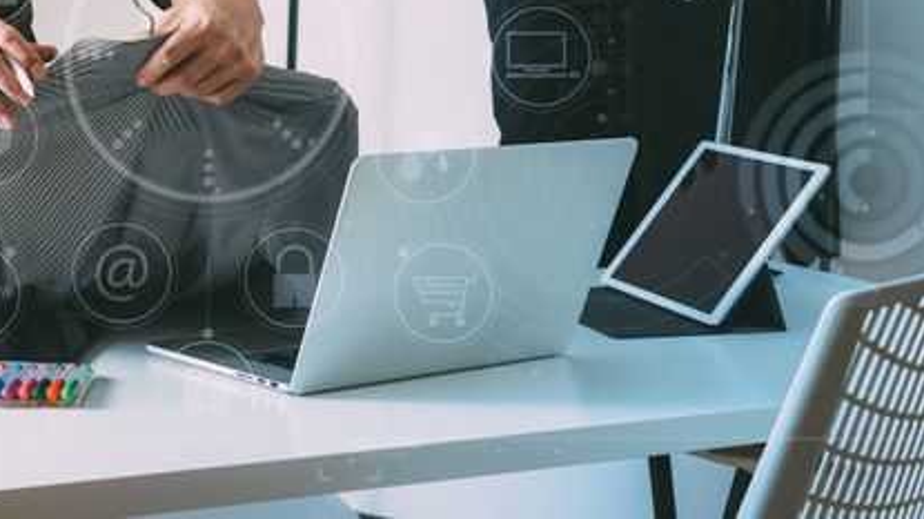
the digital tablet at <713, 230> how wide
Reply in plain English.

Edge to edge, the digital tablet at <713, 230> spans 16 cm.

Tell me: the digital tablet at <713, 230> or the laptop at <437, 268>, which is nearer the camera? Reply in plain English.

Comparing the digital tablet at <713, 230> and the laptop at <437, 268>, the smaller distance from the camera belongs to the laptop.

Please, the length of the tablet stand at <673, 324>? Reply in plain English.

The estimate for the length of the tablet stand at <673, 324> is 24 cm.

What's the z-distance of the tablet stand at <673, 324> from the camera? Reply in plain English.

From the lens, the tablet stand at <673, 324> is about 248 cm away.

